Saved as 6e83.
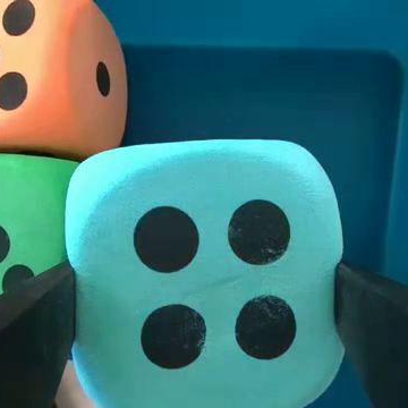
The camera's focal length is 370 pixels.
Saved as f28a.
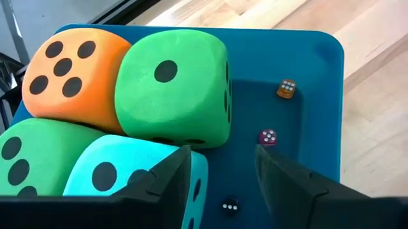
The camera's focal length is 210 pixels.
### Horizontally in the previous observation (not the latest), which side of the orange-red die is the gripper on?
right

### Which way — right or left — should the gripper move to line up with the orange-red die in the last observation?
left

